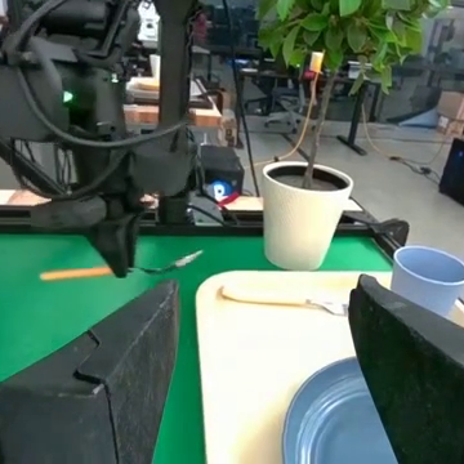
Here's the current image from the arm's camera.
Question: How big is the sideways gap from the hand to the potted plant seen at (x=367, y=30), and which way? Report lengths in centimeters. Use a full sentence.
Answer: The lateral move that lines the hand up with the potted plant seen at (x=367, y=30) is 11.5cm to the right.

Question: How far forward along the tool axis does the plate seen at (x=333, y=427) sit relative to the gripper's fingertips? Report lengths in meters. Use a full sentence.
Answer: For the fingertips to be even with the plate seen at (x=333, y=427), the arm must advance 0.183m.

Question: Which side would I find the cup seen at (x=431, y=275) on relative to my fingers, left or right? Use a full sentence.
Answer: To line up with the cup seen at (x=431, y=275), the gripper must shift right.

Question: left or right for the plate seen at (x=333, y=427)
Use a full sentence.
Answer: For alignment with the plate seen at (x=333, y=427), the direction of travel is right.

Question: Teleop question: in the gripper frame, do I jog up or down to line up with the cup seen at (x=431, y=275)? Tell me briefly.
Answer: It's down in the gripper's frame.

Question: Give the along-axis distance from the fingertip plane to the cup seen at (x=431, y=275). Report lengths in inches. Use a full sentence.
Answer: Counting only the direction the gripper points, the cup seen at (x=431, y=275) is ahead of the jaw tips by 13.4in.

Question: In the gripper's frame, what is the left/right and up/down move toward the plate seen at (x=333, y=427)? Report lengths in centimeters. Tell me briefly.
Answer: You'd move 7.0cm to the right and 23.3cm down.

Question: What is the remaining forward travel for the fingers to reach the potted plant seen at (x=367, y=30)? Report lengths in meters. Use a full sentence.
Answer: Depth-wise, along the approach, the potted plant seen at (x=367, y=30) lies in front of the fingers by 0.357m.

